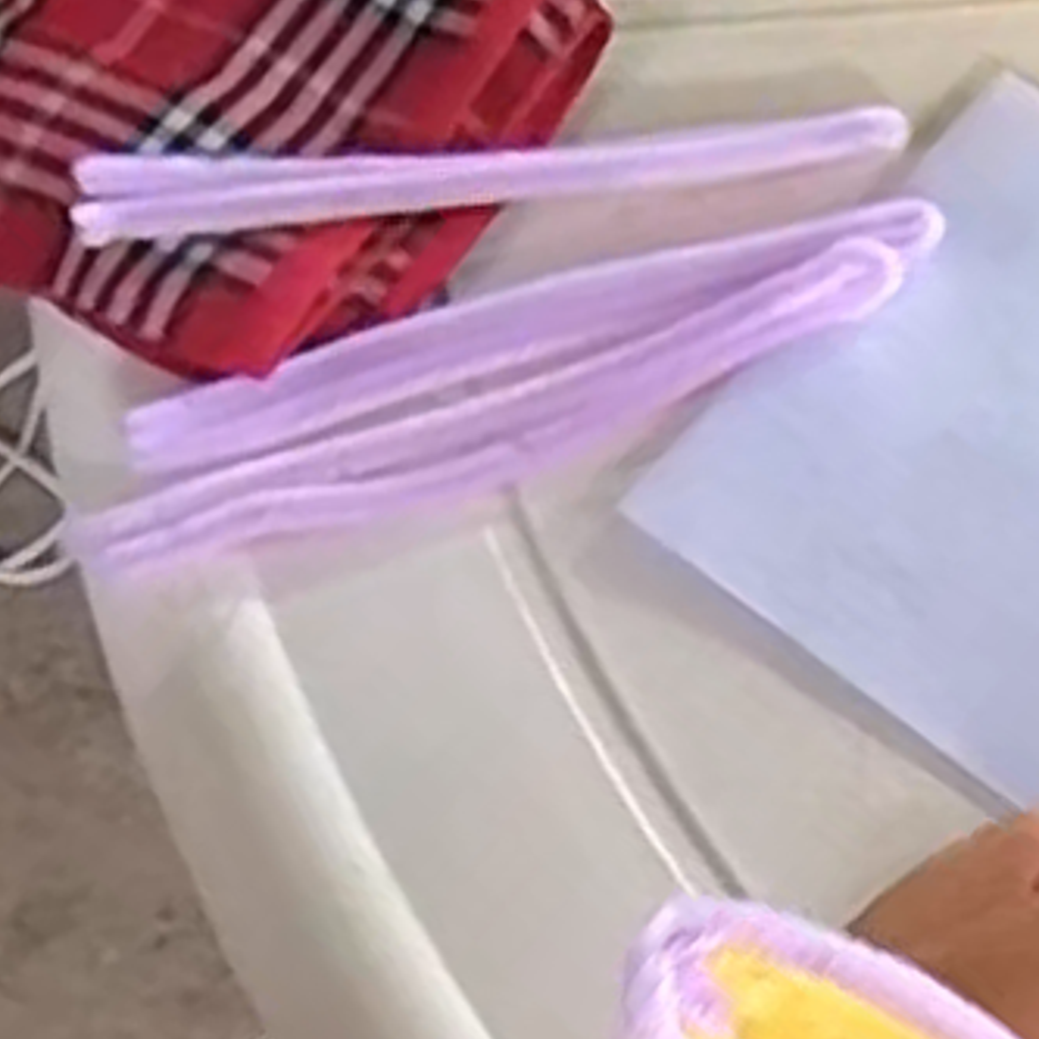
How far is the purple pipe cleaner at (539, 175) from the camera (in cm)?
33.4
